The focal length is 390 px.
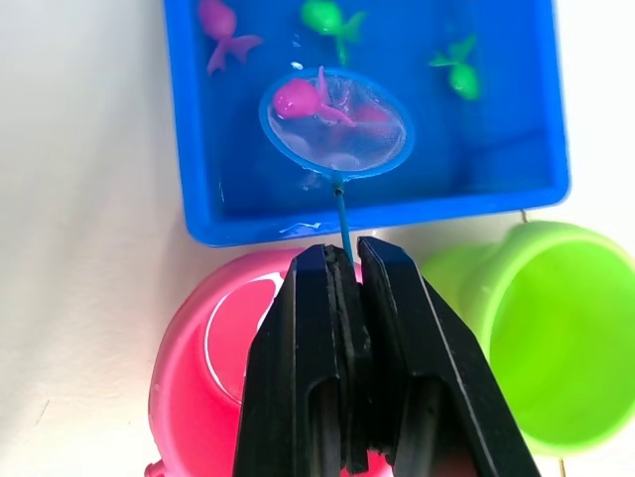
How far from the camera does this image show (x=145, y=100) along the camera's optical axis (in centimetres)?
21.6

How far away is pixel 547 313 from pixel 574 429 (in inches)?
2.73

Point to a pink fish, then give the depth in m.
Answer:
(297,100), 0.184 m

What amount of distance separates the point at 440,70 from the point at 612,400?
0.704 ft

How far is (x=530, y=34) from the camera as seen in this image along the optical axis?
216mm

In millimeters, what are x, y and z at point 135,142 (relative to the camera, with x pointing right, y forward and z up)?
(-101, 215, 52)

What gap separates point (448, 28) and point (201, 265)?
218 millimetres

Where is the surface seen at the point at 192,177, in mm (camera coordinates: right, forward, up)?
(-56, 174, 26)

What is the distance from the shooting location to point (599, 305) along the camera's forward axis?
20.9cm

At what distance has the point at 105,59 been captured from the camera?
21.4 centimetres

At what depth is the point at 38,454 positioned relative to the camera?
196 millimetres

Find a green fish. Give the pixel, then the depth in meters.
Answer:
(333, 21), 0.224 meters

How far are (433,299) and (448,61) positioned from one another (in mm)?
234

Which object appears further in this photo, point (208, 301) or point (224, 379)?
point (224, 379)

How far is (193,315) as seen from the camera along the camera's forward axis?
0.497ft

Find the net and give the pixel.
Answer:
(337, 124)

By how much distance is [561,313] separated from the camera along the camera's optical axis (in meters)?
0.230

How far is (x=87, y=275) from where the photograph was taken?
0.679 ft
